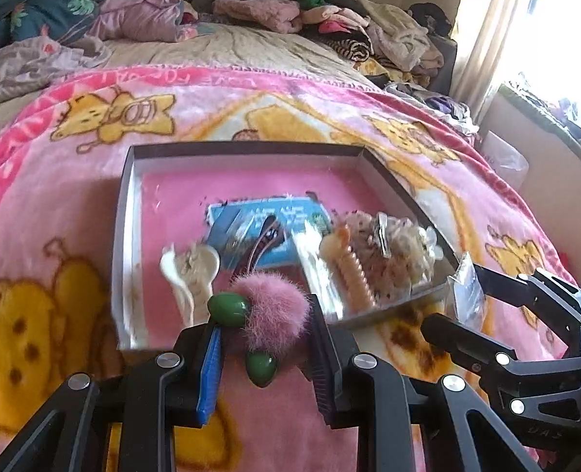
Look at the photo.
Are the camera and the surface at x=482, y=40 separated by more than 3000mm? True or false?
Answer: false
Estimate the true distance between the surface at x=445, y=217 and the surface at x=271, y=236.
Answer: 282mm
How far is the surface at x=187, y=8 to the surface at x=421, y=200?
Answer: 1678mm
